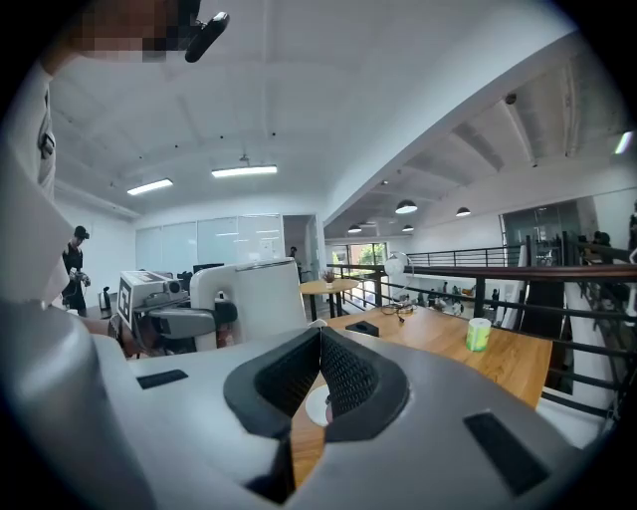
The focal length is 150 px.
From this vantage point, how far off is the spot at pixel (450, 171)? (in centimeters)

Approx. 363 cm

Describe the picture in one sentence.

A wide-angle view over a grey gripper with black pads shows a wooden table with a green and white can beside a railing, in a bright white-walled indoor space with people in the background.

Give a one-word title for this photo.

Workspace

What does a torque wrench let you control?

How tightly a bolt is turned

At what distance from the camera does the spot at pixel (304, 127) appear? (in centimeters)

Approx. 248 cm

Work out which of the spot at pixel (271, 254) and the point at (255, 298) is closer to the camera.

The point at (255, 298)

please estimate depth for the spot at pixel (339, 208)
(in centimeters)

Approx. 302 cm

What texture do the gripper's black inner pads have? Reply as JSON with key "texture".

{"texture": "bumpy grid"}

